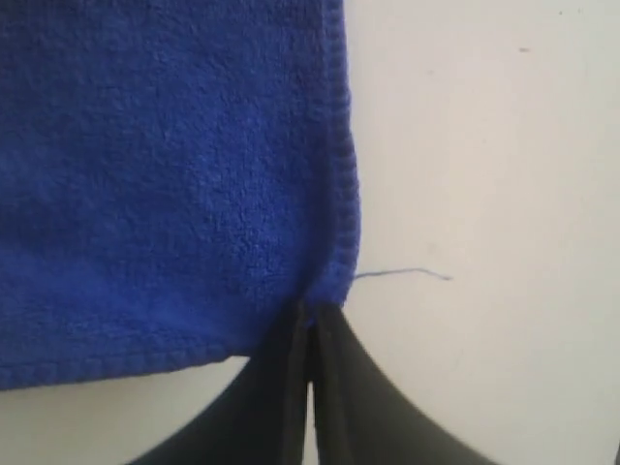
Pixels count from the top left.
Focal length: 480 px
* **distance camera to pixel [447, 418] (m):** 0.22
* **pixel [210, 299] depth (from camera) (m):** 0.15
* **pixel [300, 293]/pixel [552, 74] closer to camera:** pixel [300, 293]
